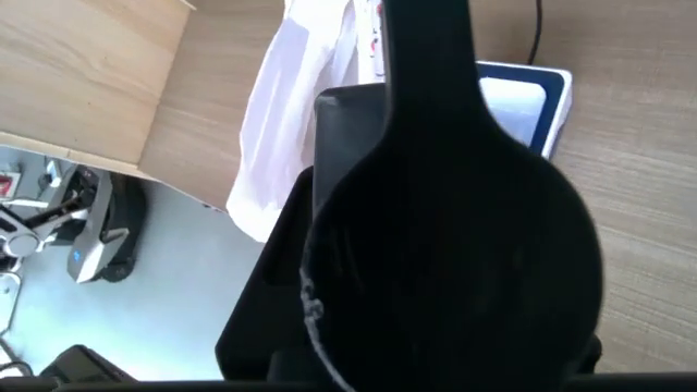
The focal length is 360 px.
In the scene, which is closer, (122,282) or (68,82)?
(68,82)

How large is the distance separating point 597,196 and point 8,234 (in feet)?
6.241

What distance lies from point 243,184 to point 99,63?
40.3 centimetres

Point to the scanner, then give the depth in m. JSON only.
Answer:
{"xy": [527, 98], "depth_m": 0.306}

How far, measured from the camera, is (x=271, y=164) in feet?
1.434

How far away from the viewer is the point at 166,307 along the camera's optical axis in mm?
1581

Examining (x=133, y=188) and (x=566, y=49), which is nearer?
(x=566, y=49)

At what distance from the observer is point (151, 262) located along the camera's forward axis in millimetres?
1690

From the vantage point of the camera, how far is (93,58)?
57.8 cm

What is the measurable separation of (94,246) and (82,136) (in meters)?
1.216

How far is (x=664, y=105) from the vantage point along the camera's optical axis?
0.312 m

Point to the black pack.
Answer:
[457,218]

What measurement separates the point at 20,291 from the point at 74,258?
1.088 meters

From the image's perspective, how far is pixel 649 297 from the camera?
0.293 m

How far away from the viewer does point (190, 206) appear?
65.15 inches

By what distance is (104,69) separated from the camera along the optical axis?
1.951ft

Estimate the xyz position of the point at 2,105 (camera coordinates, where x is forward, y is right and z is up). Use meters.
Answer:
(0.509, -0.500, 0.130)

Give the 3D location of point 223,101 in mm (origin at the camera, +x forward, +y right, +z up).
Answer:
(596, -210, 157)

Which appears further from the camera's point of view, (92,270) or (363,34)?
(92,270)
